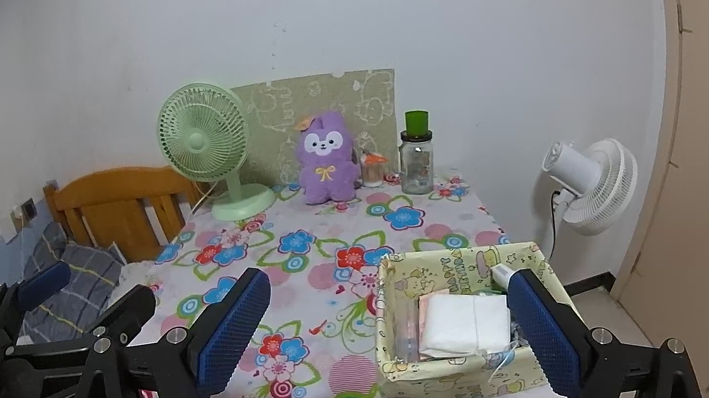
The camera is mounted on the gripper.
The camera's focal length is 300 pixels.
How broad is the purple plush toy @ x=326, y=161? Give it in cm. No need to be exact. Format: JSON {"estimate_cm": 14}
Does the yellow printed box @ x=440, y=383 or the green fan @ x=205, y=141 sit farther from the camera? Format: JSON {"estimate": "green fan"}
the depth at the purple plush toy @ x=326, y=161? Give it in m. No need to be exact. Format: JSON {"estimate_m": 0.68}
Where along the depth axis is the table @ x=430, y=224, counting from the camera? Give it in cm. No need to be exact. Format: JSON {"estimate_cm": 59}
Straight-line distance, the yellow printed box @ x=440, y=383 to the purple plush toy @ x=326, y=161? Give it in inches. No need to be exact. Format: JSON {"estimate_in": 21}
